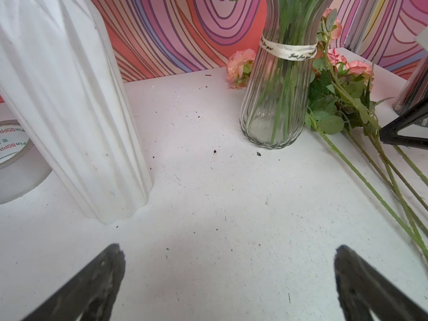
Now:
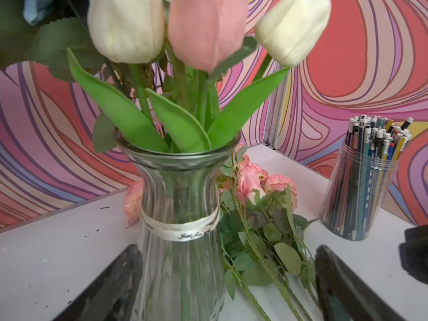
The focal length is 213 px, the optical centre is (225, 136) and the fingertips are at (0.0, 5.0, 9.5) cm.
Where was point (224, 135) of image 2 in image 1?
out of view
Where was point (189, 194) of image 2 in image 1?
[303, 20]
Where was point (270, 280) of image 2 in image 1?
[338, 131]
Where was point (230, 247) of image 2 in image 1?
[312, 101]
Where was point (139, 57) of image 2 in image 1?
out of view
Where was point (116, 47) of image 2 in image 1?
out of view
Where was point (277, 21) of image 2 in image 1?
out of view
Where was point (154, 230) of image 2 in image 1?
[272, 50]
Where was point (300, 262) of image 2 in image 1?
[367, 119]
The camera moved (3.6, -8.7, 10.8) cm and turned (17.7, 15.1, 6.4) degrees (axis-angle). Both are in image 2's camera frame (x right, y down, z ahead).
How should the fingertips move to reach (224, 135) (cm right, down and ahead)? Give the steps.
Same point in image 1: out of view, so can't triangulate
Depth by eye: about 15.4 cm
Right of the camera = (x - centre x) * depth / focal length = (224 - 225) * 15.4 / 213 = -0.1 cm
Down from the camera = (y - centre y) * depth / focal length = (135 - 136) * 15.4 / 213 = -0.1 cm
Offset = (right, down, depth) - fingertips = (-0.1, -0.1, 15.4) - (0.0, 5.0, 9.5) = (-0.1, -5.1, 5.9) cm
Between the fingers? no
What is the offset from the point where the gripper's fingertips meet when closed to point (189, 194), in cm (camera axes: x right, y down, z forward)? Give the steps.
Same point in image 1: (303, 20)
Lens distortion: small, but non-square pixels can throw off triangulation
Depth by eye: about 16.2 cm
Right of the camera: about -2.7 cm
Down from the camera: about 4.1 cm
Offset = (right, down, depth) - fingertips = (-2.7, 4.1, 16.2) - (0.0, 5.0, 9.5) = (-2.7, -0.9, 6.7) cm
Between the fingers? no
